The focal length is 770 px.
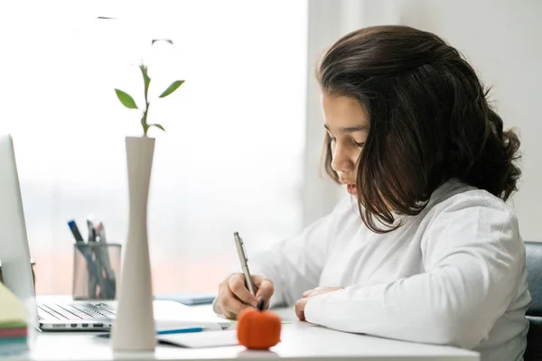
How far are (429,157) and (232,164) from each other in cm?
109

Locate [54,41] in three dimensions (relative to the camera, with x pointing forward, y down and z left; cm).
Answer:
(211, -38, 59)

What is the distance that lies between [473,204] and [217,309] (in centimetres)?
52

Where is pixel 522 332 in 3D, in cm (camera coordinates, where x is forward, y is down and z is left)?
(126, 25, -41)

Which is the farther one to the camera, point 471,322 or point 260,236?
point 260,236

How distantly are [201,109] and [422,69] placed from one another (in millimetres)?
1061

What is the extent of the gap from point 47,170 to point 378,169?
1.14 m

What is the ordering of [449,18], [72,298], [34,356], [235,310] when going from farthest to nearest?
[449,18], [72,298], [235,310], [34,356]

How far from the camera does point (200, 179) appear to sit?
2.30 meters

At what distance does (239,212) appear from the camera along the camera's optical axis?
236cm

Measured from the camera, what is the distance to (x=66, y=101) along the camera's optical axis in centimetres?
212

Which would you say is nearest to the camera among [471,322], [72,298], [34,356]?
[34,356]

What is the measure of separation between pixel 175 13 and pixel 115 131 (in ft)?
1.31

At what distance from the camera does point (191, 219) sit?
7.53ft

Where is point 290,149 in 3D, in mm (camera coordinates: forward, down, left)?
(2434, -99, -62)

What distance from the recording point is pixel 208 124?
2303 millimetres

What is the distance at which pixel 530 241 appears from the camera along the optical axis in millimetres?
1505

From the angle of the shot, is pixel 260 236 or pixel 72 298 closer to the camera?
pixel 72 298

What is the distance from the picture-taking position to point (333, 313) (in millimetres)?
1114

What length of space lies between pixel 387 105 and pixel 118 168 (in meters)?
1.06

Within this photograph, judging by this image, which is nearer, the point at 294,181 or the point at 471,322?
the point at 471,322

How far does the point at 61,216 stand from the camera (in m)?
2.14

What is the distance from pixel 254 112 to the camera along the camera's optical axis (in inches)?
93.7
